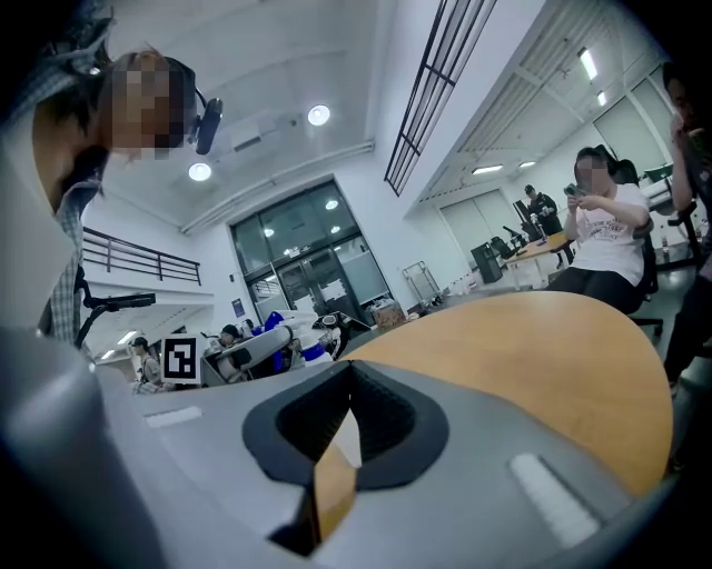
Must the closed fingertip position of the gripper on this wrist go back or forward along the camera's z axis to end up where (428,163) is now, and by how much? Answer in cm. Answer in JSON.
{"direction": "forward", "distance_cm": 210.2}

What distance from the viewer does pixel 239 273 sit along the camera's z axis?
10.971 ft

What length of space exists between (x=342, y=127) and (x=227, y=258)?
386.4cm

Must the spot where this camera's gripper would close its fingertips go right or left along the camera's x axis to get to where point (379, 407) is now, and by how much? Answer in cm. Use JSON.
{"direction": "right", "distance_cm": 1.9}

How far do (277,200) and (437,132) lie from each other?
354.9cm

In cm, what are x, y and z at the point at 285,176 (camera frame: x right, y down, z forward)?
(-160.6, -236.9, 329.2)

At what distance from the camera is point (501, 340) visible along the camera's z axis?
25.8cm

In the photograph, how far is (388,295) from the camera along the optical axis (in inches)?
136.97

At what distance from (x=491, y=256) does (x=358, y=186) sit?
329.3 cm

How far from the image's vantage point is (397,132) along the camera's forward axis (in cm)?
248.2

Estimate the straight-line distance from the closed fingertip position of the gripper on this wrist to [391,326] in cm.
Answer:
306.3

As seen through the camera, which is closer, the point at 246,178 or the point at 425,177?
the point at 425,177

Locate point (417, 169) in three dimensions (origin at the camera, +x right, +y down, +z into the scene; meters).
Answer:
(1.050, -1.903, 2.481)

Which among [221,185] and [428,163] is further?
[221,185]

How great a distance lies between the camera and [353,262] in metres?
3.600

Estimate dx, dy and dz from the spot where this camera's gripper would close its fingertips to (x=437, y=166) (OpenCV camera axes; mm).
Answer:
(1222, -1763, 1978)

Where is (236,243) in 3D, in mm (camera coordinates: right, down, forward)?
(-2932, -897, 3567)

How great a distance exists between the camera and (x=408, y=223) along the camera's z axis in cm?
347.0

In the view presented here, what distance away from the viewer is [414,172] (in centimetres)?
260.6

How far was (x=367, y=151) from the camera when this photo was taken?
355.8cm

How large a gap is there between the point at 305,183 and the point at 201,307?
3.722m

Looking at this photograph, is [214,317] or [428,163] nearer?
[428,163]

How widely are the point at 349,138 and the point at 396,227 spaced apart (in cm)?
238.6

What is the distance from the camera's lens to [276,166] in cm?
312.5

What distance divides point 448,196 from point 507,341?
4.288 m
